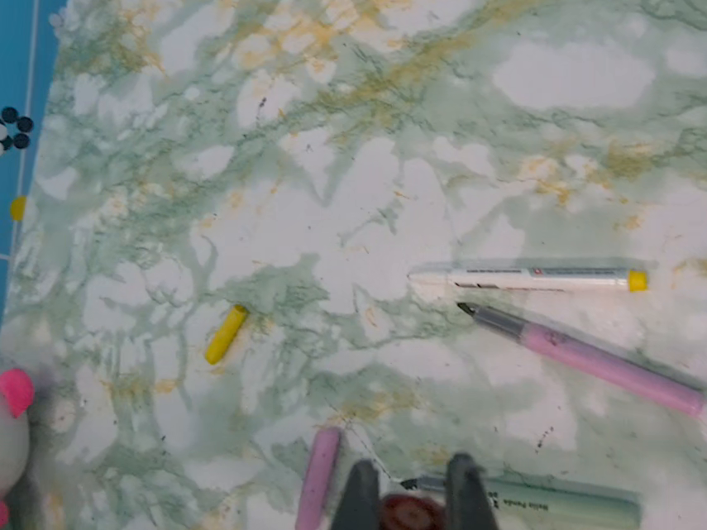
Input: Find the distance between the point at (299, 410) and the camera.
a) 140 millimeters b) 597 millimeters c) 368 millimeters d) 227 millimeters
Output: c
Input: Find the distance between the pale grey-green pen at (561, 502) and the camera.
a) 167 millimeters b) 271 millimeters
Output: b
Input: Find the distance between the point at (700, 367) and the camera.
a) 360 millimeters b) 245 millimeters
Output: b
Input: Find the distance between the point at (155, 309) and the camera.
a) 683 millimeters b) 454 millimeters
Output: b
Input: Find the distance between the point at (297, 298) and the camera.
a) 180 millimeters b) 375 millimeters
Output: b
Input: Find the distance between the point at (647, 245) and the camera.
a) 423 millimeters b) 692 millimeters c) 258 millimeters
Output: c
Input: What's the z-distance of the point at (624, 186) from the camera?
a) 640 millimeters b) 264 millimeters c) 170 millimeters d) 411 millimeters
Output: b
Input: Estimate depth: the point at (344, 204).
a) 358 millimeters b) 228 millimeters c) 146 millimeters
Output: a
